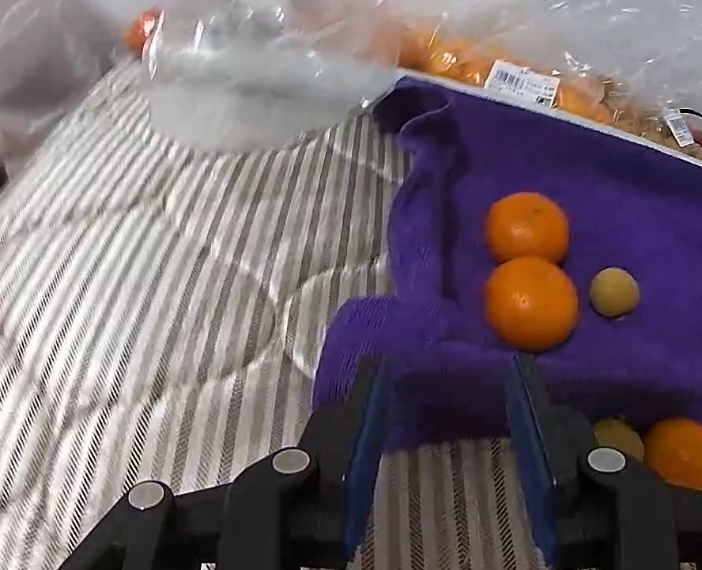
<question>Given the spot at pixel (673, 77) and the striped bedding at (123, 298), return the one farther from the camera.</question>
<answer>The spot at pixel (673, 77).</answer>
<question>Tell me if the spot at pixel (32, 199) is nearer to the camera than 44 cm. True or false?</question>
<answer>True.</answer>
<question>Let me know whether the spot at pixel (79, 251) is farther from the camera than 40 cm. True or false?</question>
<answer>False.</answer>
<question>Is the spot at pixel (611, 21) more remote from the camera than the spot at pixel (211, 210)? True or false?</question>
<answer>True.</answer>
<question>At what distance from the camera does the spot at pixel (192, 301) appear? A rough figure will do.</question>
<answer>Around 20 cm.</answer>
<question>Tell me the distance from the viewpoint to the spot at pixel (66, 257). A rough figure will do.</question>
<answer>Around 20 cm.</answer>
